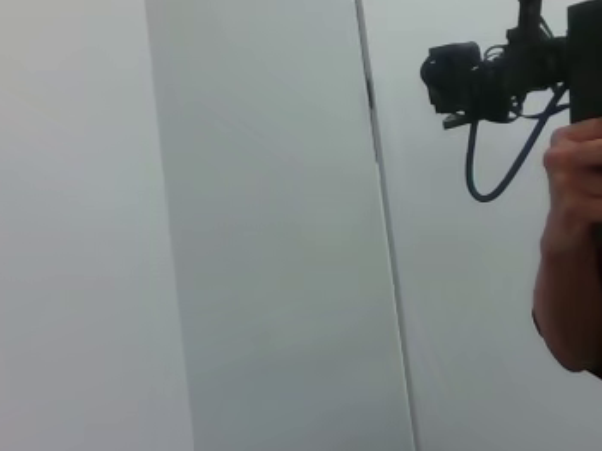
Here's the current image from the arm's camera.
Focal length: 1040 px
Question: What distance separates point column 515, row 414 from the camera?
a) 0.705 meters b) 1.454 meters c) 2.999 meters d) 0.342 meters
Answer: b

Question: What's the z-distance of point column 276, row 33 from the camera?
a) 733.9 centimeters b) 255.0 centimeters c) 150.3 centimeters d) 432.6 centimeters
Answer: c

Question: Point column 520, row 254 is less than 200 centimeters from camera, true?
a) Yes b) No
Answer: a

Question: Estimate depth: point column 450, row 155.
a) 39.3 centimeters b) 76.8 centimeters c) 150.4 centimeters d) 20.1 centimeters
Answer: c

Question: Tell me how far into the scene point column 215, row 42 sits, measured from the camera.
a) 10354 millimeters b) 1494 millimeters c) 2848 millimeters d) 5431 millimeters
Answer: b

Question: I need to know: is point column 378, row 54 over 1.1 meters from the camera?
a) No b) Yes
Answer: b

